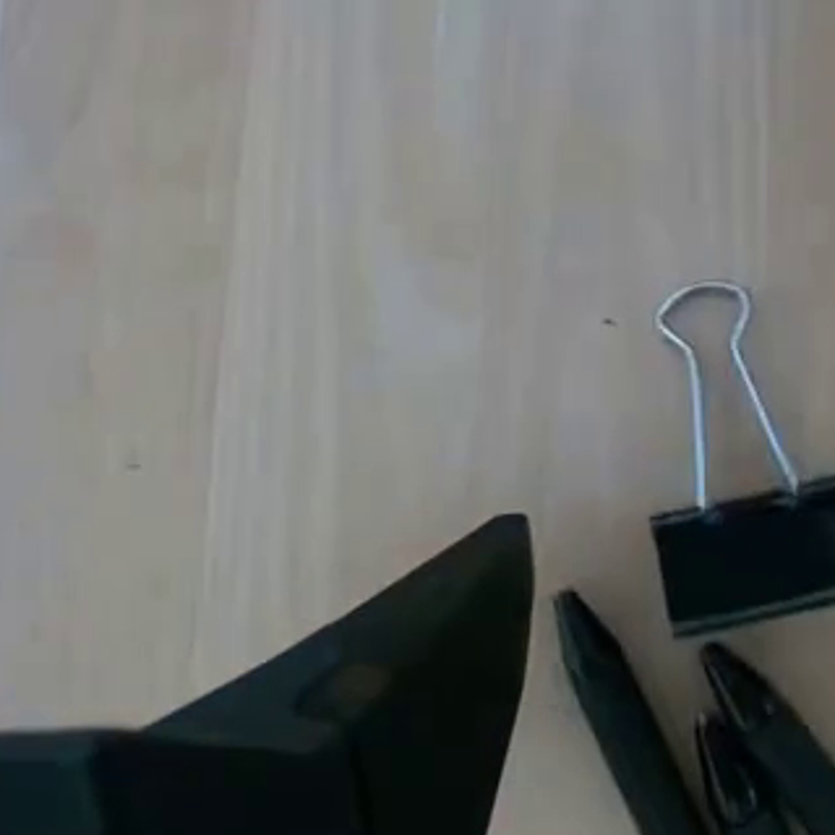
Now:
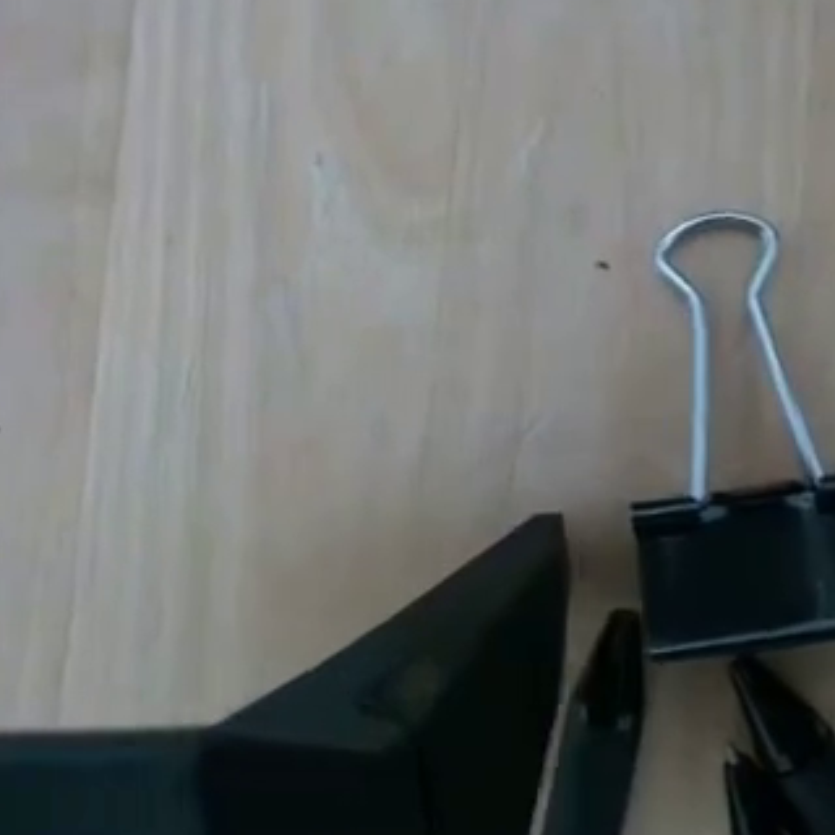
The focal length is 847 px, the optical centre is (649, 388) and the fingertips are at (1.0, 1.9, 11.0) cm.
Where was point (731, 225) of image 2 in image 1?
[715, 293]
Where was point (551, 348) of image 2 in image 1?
[573, 389]
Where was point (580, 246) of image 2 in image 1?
[591, 309]
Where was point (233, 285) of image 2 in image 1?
[321, 349]
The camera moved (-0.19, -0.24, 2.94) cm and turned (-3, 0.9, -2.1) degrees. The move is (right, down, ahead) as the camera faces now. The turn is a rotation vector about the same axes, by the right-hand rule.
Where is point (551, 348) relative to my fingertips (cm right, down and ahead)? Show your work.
In image 1: (573, 389)
Lens distortion: small
With the camera's turn undone = (573, 389) rotated by (3, -0.9, 2.1) degrees = (560, 342)
Shift in x = 560 − 551 = 9 px, too small to triangulate
Estimated depth ≈ 11.3 cm
Right of the camera = (x − centre x) × depth ÷ focal length = (551 − 649) × 11.3 ÷ 847 = -1.3 cm
Down from the camera = (y − centre y) × depth ÷ focal length = (348 − 388) × 11.3 ÷ 847 = -0.5 cm
From the fingertips = (right, down, depth) − fingertips = (-1.3, -0.5, 11.3) − (1.0, 1.9, 11.0) = (-2.3, -2.4, 0.3) cm
Between the fingers? no
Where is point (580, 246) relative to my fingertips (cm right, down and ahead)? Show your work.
In image 1: (591, 309)
Lens distortion: small, but the shift is too small to rely on once the turn is undone
Estimated depth ≈ 11.3 cm
Right of the camera = (x − centre x) × depth ÷ focal length = (580 − 649) × 11.3 ÷ 847 = -0.9 cm
Down from the camera = (y − centre y) × depth ÷ focal length = (246 − 388) × 11.3 ÷ 847 = -1.9 cm
From the fingertips = (right, down, depth) − fingertips = (-0.9, -1.9, 11.3) − (1.0, 1.9, 11.0) = (-1.9, -3.8, 0.3) cm
Between the fingers? no
